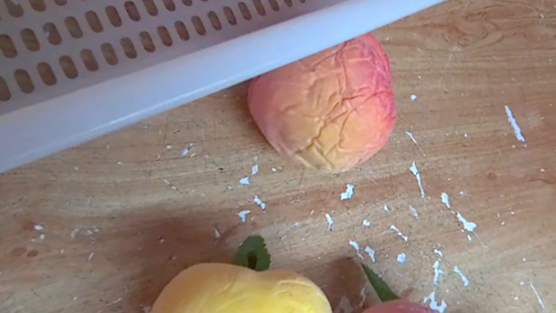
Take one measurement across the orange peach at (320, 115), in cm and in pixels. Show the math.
Real span ≈ 6.5 cm
Edge pixels: (265, 137), (391, 87)
Span in pixels = √((391 − 265)² + (137 − 87)²) = 136 px
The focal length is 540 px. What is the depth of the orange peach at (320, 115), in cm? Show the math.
Depth = focal length × real span / span in pixels = 540 × 6.5 / 136 = 25.8 cm
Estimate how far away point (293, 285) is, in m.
0.219
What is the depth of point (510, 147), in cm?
39.6
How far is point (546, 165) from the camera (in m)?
0.412
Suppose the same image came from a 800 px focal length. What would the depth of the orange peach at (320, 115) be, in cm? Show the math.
Depth = focal length × real span / span in pixels = 800 × 6.5 / 136 = 38.2 cm
